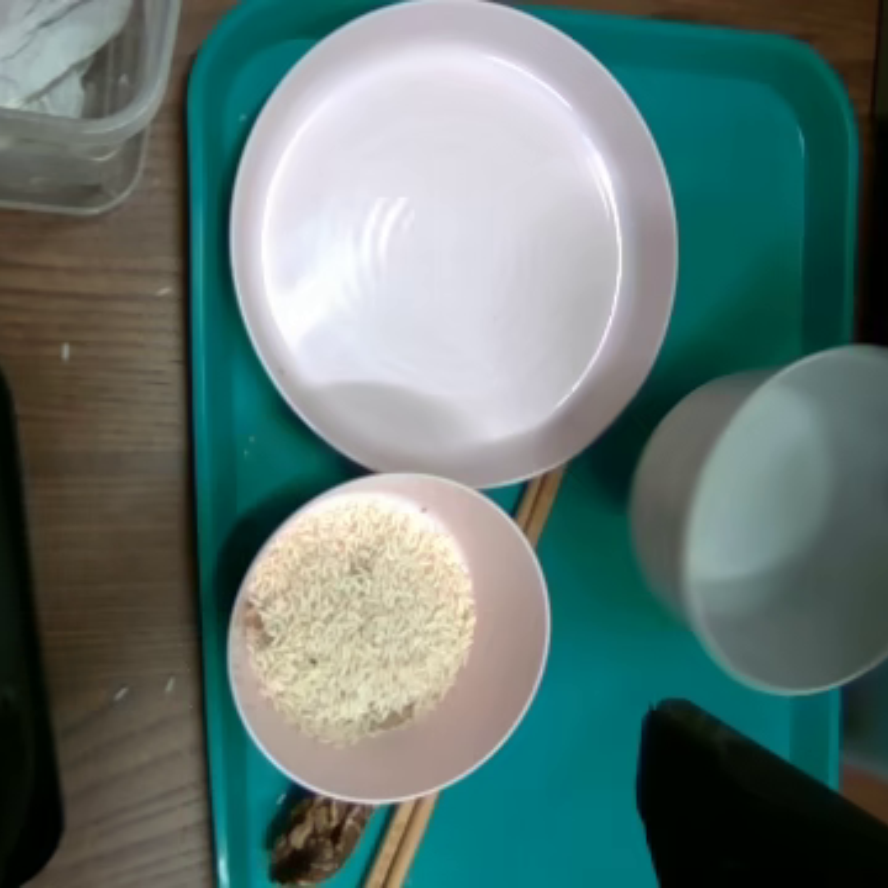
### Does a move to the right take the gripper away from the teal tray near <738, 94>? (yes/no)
no

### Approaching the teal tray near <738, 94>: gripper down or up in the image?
up

